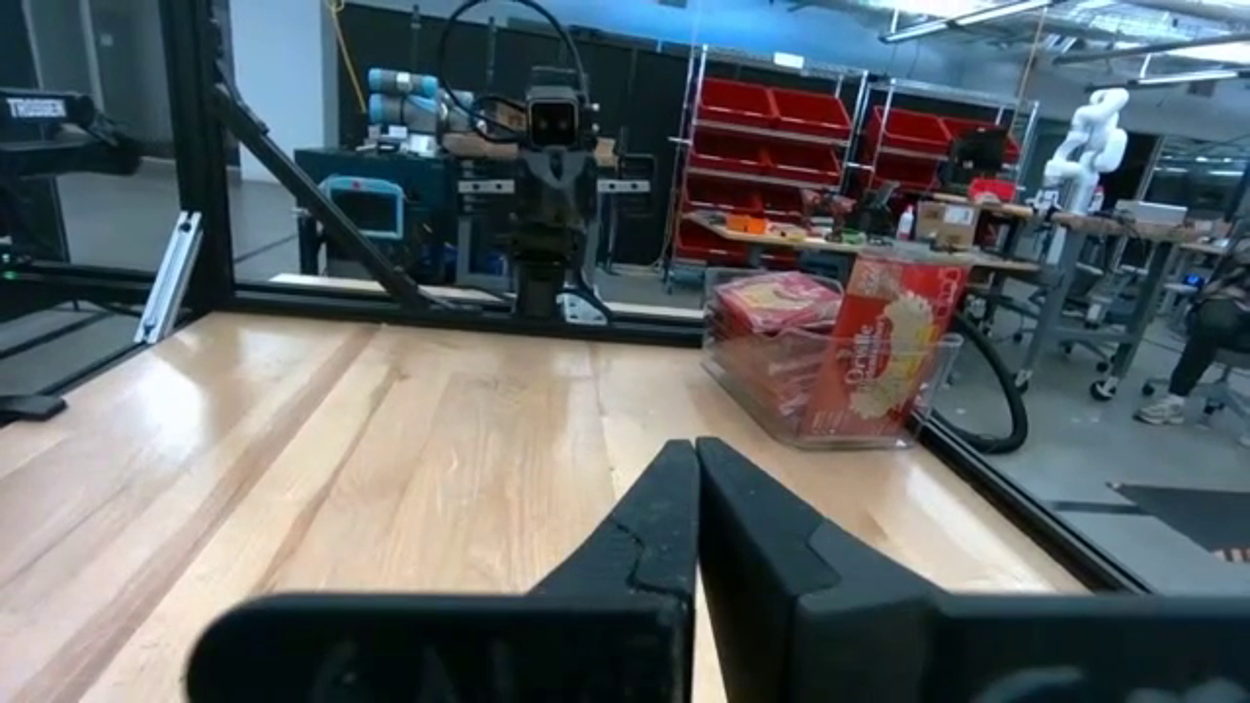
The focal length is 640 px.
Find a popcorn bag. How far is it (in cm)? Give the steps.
Pixel: (901, 301)
Endpoints: (854, 437), (914, 261)
Size in the image = √((914 − 854)² + (437 − 261)²) = 186 px
Real size ≈ 15.3 cm
Distance = focal length × real size / size in the image = 640 × 15.3 / 186 = 52.6 cm
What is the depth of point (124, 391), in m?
0.493
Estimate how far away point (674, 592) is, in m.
0.058
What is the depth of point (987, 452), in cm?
269.6
